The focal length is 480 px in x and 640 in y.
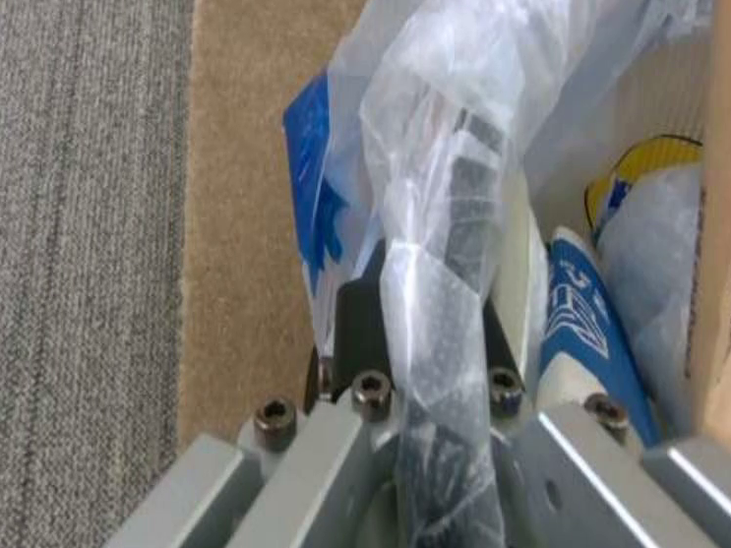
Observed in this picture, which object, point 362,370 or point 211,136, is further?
point 211,136

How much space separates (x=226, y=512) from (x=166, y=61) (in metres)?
0.439

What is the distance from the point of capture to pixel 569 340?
0.129 meters

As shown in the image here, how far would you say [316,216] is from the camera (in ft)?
0.526

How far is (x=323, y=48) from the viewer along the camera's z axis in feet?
1.589

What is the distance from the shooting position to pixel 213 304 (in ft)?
1.260

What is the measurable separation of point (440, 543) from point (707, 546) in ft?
0.136

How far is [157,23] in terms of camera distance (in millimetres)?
454

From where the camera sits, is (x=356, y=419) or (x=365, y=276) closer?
(x=356, y=419)

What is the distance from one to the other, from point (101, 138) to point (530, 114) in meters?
0.398

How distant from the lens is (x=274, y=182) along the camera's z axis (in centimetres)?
42.8

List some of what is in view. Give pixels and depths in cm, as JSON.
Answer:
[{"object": "blue-white cup", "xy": [591, 321], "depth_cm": 13.6}]

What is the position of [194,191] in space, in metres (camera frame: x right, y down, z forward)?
(-0.147, -0.053, 0.409)

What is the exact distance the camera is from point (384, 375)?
0.100 m

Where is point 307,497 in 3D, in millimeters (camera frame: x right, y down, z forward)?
(-9, 26, 73)

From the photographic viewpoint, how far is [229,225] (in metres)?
0.407

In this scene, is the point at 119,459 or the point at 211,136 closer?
the point at 119,459

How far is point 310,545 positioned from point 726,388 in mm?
92
